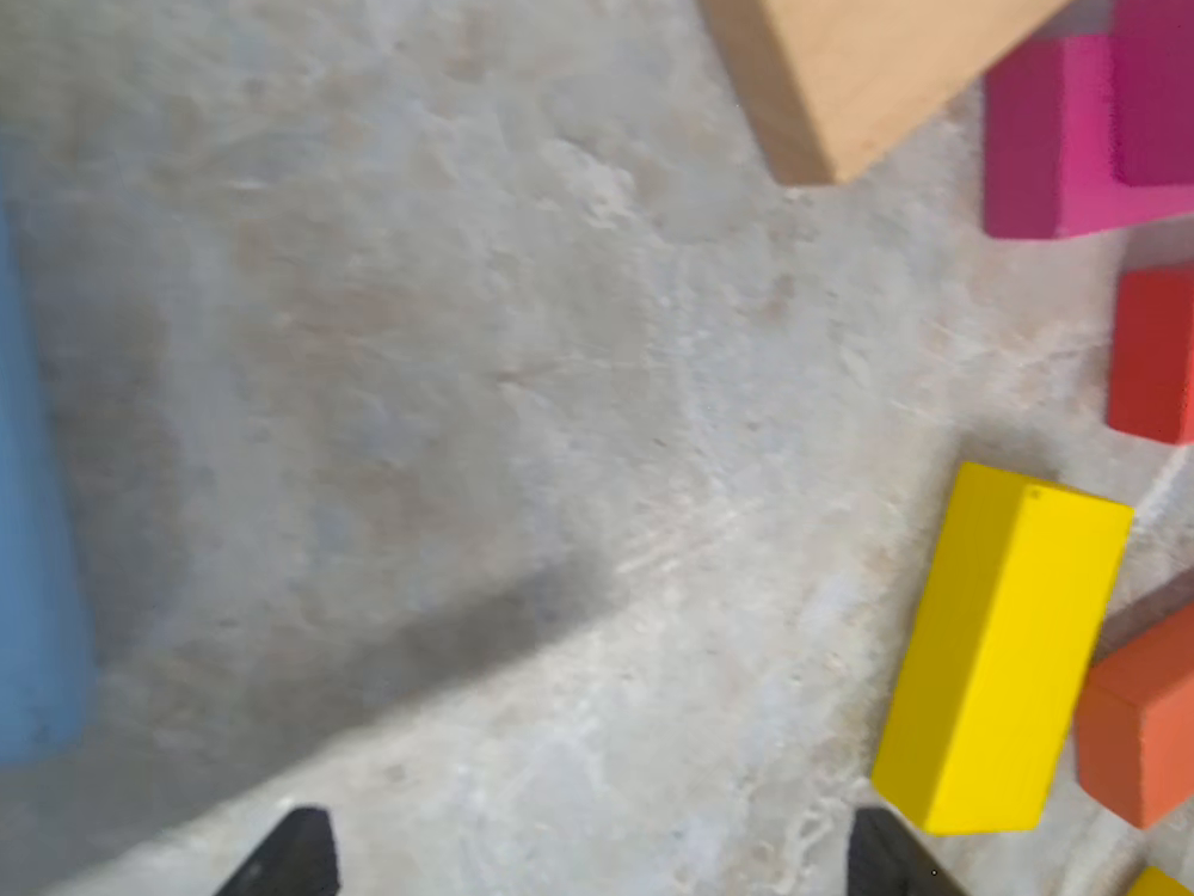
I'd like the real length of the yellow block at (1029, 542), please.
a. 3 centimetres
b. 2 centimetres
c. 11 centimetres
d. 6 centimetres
d
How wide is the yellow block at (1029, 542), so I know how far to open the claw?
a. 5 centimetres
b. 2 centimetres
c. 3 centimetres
c
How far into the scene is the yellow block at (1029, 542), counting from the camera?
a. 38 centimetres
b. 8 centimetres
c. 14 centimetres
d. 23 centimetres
c
